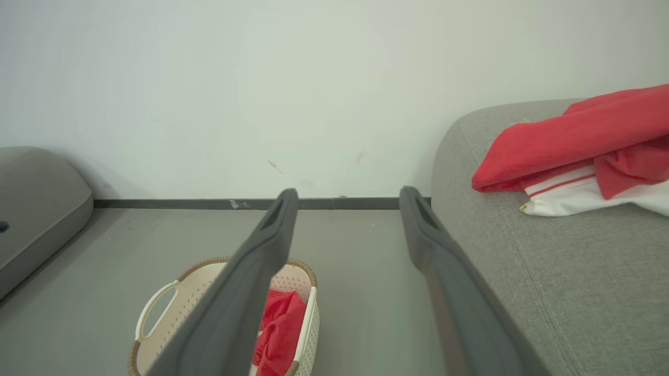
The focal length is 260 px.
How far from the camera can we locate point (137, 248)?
0.82 metres

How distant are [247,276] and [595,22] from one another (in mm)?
650

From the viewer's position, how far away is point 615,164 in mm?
202

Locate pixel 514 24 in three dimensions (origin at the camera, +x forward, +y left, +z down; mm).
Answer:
(444, -313, -283)

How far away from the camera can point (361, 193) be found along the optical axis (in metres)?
0.77

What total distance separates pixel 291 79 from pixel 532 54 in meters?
0.48

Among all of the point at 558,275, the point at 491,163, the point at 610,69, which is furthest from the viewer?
the point at 610,69

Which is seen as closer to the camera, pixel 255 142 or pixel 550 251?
pixel 550 251

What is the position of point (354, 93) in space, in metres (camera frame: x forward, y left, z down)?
(0.583, -0.040, -0.207)

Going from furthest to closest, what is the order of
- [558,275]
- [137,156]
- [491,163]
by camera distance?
[137,156], [491,163], [558,275]

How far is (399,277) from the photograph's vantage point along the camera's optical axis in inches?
24.03

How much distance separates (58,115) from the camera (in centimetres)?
79.1

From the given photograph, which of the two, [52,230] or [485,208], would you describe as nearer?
[485,208]

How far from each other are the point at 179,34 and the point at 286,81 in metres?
0.27

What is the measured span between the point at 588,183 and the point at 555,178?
2.5cm

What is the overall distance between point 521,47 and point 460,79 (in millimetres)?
112

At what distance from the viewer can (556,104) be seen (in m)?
0.41

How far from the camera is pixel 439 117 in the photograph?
579mm

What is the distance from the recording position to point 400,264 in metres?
0.64

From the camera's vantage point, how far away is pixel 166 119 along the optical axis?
2.392ft

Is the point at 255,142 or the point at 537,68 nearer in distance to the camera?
the point at 537,68

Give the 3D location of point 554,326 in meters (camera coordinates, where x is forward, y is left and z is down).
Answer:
(0.192, -0.167, 0.110)

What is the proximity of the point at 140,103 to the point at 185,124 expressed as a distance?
0.14 metres
